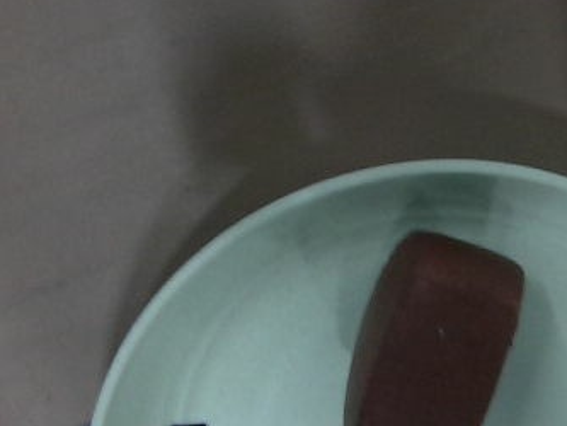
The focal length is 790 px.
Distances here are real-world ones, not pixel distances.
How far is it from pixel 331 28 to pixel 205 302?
8.5cm

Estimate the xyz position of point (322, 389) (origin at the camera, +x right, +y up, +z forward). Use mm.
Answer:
(12, -54, 248)

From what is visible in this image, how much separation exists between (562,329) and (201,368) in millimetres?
111

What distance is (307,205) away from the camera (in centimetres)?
20.9

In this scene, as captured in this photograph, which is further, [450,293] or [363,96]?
[363,96]

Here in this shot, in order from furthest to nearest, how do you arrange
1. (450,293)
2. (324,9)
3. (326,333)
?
(326,333)
(324,9)
(450,293)

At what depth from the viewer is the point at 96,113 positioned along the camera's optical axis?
0.226 m

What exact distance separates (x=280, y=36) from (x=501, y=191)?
0.075 meters

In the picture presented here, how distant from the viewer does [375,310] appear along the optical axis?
0.212 m

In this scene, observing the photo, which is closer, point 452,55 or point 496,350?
point 496,350

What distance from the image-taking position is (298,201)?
0.203m

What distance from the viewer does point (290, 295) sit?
0.238 metres

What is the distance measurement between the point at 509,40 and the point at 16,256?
155 millimetres

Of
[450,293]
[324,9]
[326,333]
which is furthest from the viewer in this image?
[326,333]

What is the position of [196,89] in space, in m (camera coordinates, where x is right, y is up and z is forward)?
(-0.024, 0.034, 0.223)

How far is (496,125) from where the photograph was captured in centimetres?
22.2

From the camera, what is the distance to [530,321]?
23.8 centimetres

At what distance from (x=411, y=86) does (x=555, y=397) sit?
0.364 feet

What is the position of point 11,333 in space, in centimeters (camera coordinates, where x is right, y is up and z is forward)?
(-7.9, -3.5, 24.8)

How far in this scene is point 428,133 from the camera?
0.735 ft

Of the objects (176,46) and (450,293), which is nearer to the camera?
(450,293)

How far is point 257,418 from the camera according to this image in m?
0.251

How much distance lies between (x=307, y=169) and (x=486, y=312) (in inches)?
2.65
